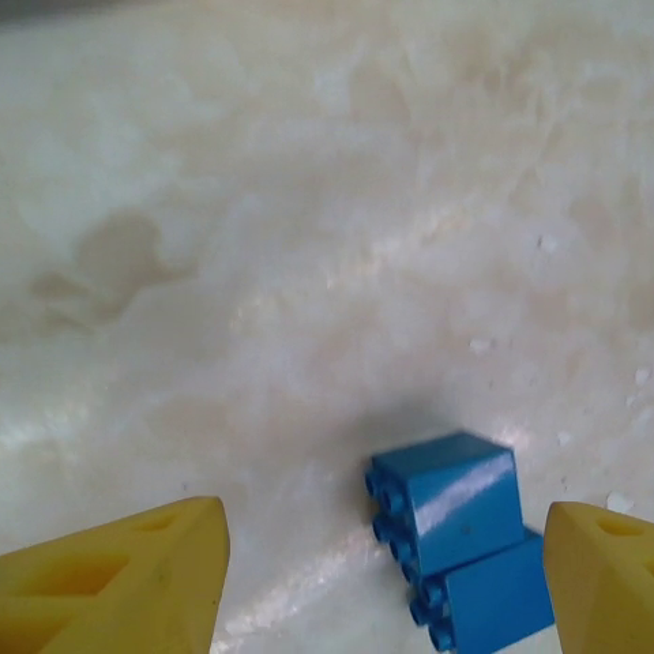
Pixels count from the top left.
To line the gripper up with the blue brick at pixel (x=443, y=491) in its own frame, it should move 18 millimetres right and 44 millimetres down.
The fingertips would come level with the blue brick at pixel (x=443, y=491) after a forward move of 57 millimetres.
